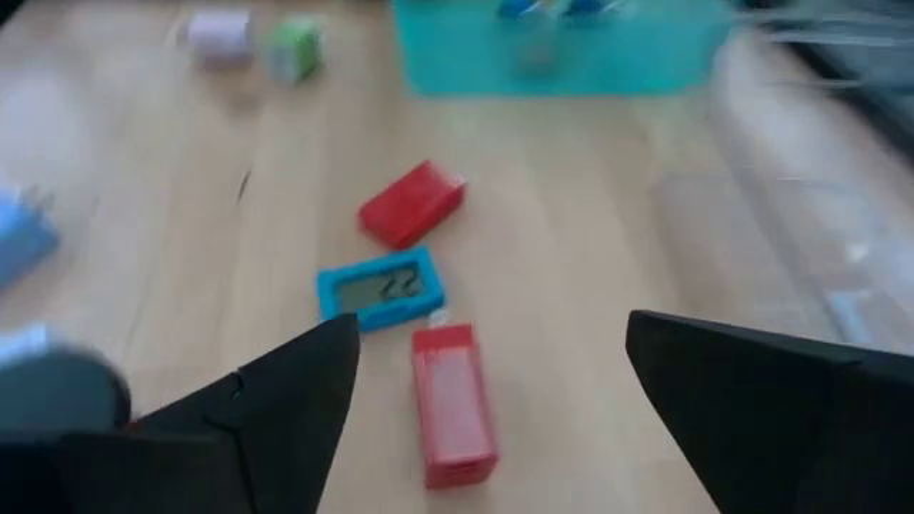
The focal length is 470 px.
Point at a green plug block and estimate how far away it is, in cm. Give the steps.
Position in the image: (293, 59)
Edge pixels: (269, 50), (320, 50)
Size in pixels = 320 - 269 = 51 px
Real size ≈ 4.0 cm
Distance = focal length * real size / size in pixels = 470 * 4.0 / 51 = 36.9 cm
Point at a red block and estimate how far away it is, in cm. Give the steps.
Position in the image: (454, 419)
Edge pixels: (446, 328), (463, 484)
Size in pixels = sqrt((463 - 446)^2 + (484 - 328)^2) = 157 px
Real size ≈ 6.4 cm
Distance = focal length * real size / size in pixels = 470 * 6.4 / 157 = 19.2 cm
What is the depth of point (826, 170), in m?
0.338
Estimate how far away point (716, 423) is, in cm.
7.7
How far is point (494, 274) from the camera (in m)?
0.269
